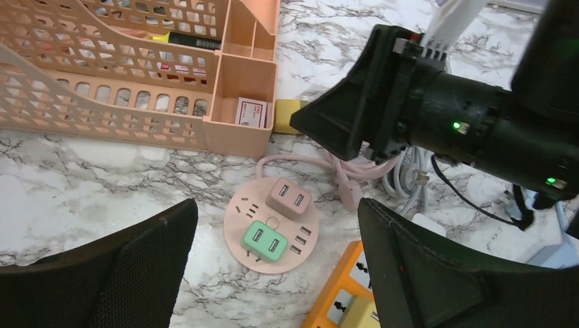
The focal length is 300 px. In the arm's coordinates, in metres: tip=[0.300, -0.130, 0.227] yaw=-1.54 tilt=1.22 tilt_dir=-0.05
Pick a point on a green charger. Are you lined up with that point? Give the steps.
Green charger: pixel (264, 242)
Where the gripper would land, going straight down: (252, 235)
Offset right in the picture ≈ 0.011 m
Offset up in the picture ≈ -0.006 m
Picture right, in the arm's axes = (cos(yaw), sin(yaw)) = (cos(-1.54), sin(-1.54)) = (0.031, -1.000)
Picture up, in the arm's axes = (-sin(yaw), cos(yaw)) = (1.000, 0.031)
Move = offset right × picture right + offset up × picture up = 0.011 × (0.031, -1.000) + (-0.006) × (1.000, 0.031) = (-0.006, -0.011) m
Goal = tip + move = (0.300, -0.130) + (-0.006, -0.011) = (0.294, -0.141) m
Distance to move = √((-0.006)² + (-0.011)²) = 0.013 m
Lined up (within 0.02 m)? 0.013 < 0.02, so yes
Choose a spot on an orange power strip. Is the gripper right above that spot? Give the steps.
Orange power strip: pixel (348, 285)
Where the gripper would land, going straight down: (252, 235)
Offset right in the picture ≈ 0.111 m
Offset up in the picture ≈ -0.047 m
Picture right, in the arm's axes = (cos(yaw), sin(yaw)) = (cos(-1.54), sin(-1.54)) = (0.031, -1.000)
Picture up, in the arm's axes = (-sin(yaw), cos(yaw)) = (1.000, 0.031)
Move = offset right × picture right + offset up × picture up = 0.111 × (0.031, -1.000) + (-0.047) × (1.000, 0.031) = (-0.044, -0.112) m
Goal = tip + move = (0.300, -0.130) + (-0.044, -0.112) = (0.256, -0.242) m
Distance to move = √((-0.044)² + (-0.112)²) = 0.120 m
Lined up (within 0.02 m)? 0.120 ≥ 0.02, so no
